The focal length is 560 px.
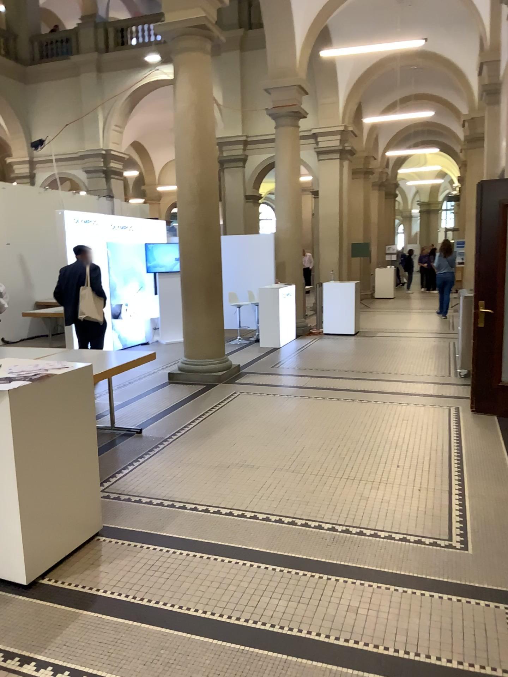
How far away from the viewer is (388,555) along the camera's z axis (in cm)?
294

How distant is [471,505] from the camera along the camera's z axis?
3.47m

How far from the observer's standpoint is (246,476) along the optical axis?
158 inches

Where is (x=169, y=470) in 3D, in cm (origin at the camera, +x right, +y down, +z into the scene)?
(-63, 99, 414)

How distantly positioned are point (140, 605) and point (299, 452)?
6.88 ft

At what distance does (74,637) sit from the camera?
7.79 ft

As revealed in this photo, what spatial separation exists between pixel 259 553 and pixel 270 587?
0.32m

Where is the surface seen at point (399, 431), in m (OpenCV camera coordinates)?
(1.23, 0.81, 4.80)

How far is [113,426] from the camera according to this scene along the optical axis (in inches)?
195

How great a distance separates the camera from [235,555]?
2.97 meters

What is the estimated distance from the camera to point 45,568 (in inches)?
112

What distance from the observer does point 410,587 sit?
104 inches

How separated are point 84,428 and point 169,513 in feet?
2.66

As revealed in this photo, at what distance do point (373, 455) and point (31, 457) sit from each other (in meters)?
2.58

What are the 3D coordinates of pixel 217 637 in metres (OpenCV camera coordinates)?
(-0.16, 1.25, 2.35)

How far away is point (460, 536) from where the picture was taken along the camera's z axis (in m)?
3.11

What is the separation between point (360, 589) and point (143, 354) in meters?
2.84
